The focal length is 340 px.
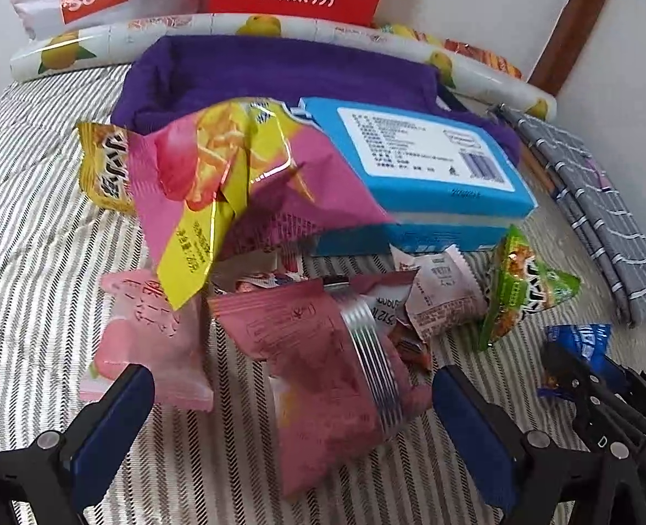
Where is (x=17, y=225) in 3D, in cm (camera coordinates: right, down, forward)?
(-20.4, -2.7, 15.8)

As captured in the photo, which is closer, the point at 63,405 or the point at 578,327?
the point at 63,405

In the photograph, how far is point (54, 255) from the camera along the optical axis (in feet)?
0.512

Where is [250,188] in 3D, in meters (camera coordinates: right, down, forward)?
(-0.026, -0.027, 0.117)

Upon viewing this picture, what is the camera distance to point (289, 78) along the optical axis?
1.092 feet

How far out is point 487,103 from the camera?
46.6 centimetres

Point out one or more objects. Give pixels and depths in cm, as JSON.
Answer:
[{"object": "purple towel", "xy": [278, 77], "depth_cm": 32.9}, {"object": "yellow packet", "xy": [108, 165], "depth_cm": 14.7}, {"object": "lemon-print roll", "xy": [81, 50], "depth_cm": 26.2}, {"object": "pale pink packet", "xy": [146, 335], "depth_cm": 11.5}, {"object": "dark pink packet", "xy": [317, 368], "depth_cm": 10.7}]

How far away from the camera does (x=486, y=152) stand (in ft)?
0.695

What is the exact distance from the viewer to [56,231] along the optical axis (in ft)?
0.536

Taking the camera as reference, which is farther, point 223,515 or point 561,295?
point 561,295

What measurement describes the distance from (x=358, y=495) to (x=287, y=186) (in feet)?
0.444

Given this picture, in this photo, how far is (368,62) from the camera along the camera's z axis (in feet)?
1.214

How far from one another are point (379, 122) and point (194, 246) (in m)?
0.140

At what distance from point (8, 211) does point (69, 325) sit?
122 millimetres

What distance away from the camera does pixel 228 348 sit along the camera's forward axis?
0.152 m

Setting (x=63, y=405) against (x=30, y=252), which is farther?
(x=30, y=252)

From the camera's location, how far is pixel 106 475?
0.061 metres

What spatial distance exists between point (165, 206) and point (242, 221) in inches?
1.44
